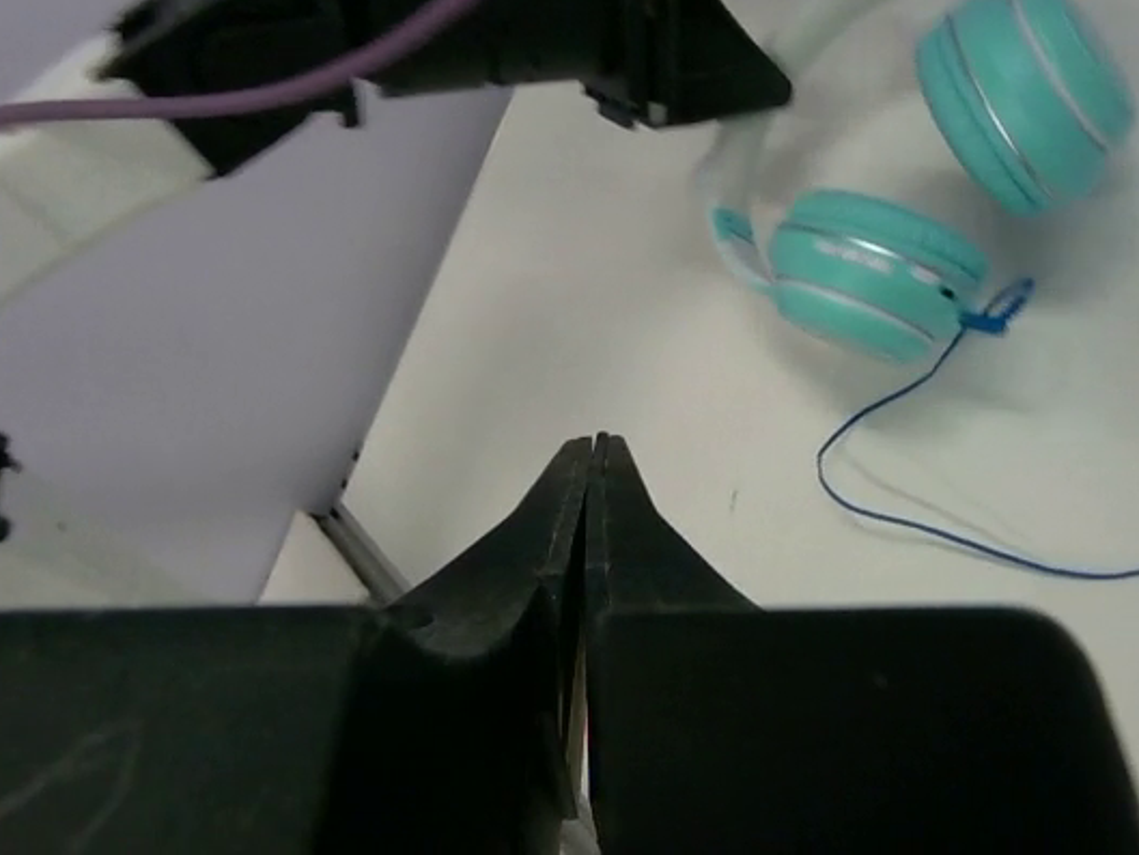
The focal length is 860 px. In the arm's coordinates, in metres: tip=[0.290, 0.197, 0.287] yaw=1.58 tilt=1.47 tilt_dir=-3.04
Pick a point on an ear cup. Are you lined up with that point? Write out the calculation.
Ear cup: at (877, 278)
Where the gripper would land if lowered vertically: (1117, 664)
Gap right in the picture ≈ -0.017 m
Gap up in the picture ≈ 0.131 m
Picture right, in the arm's axes = (cos(yaw), sin(yaw)) = (cos(1.58), sin(1.58)) = (-0.009, 1.000)
Picture up, in the arm's axes = (-sin(yaw), cos(yaw)) = (-1.000, -0.009)
Move = gap right × picture right + gap up × picture up = -0.017 × (-0.009, 1.000) + 0.131 × (-1.000, -0.009) = (-0.131, -0.018) m
Target = tip + move = (0.290, 0.197) + (-0.131, -0.018) = (0.159, 0.179) m
Distance to move = √((-0.131)² + (-0.018)²) = 0.132 m
Lined up (within 0.02 m)? 0.132 ≥ 0.02, so no
